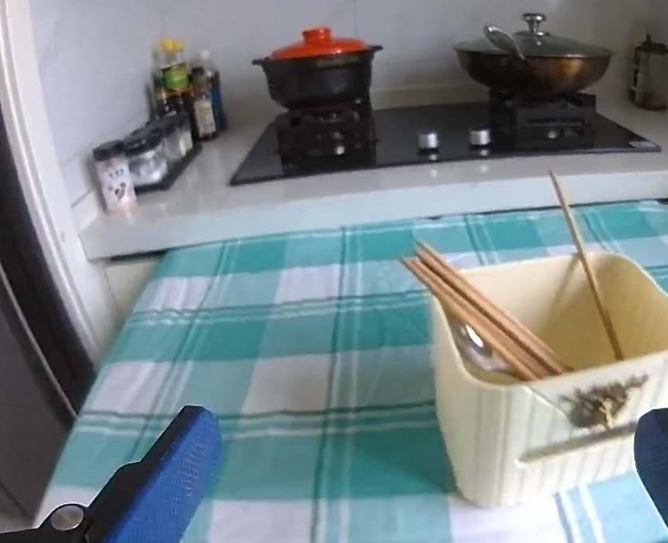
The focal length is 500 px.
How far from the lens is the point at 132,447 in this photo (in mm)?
411

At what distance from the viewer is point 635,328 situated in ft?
1.034

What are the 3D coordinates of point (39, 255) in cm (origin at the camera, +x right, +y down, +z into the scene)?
(-46.5, -2.4, 67.8)

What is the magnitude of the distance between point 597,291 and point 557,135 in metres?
0.595

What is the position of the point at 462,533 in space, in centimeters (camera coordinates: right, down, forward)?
(8.2, 18.1, 29.8)

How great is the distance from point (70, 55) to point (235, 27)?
1.681ft

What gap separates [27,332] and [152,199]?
1.089 feet

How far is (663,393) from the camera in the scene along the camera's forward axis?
0.846ft

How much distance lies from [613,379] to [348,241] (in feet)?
1.540

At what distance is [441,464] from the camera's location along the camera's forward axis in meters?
0.353

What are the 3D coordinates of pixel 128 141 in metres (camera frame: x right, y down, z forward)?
(-0.369, -0.222, 0.801)

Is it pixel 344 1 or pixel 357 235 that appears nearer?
pixel 357 235

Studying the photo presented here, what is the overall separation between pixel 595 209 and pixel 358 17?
2.474 ft

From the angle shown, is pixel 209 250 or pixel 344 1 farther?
pixel 344 1

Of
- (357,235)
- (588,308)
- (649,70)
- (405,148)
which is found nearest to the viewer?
(588,308)

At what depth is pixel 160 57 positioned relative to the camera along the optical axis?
3.443 feet

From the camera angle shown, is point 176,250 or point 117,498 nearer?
point 117,498

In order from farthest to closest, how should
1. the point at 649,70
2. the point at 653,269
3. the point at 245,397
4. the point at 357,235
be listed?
the point at 649,70
the point at 357,235
the point at 653,269
the point at 245,397

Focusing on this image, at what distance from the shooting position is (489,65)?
811mm

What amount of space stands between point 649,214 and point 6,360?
3.801ft

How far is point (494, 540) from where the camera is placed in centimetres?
28.7

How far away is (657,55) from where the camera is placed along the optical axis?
933 mm

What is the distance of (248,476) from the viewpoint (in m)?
0.371
